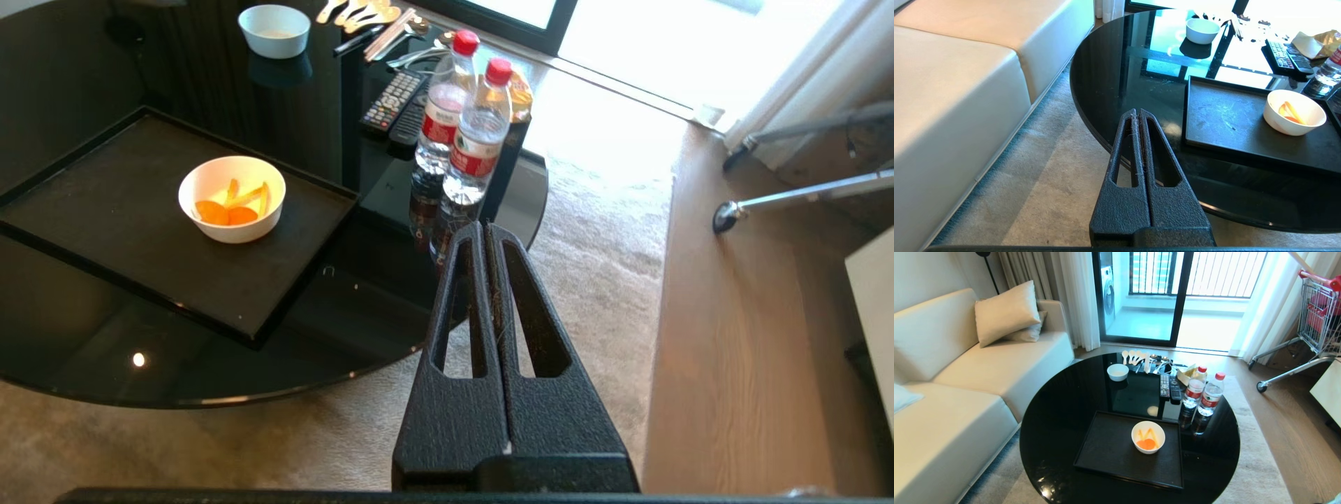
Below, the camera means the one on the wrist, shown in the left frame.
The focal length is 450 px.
How much distance separates the camera from the dish near column 232, row 200? Roughly is fine. -> Depth: 23 inches.
The point at column 722, row 262 vs the point at column 459, row 342: how much deeper into the scene is the first? Roughly is fine. -> Close to 13 inches.
Does the point at column 216, row 137 lie beyond 58 inches of the camera? (yes/no) -> No
From where this photo was taken, how far away is the point at column 608, row 217? Roughly is fine. -> About 54 inches from the camera.
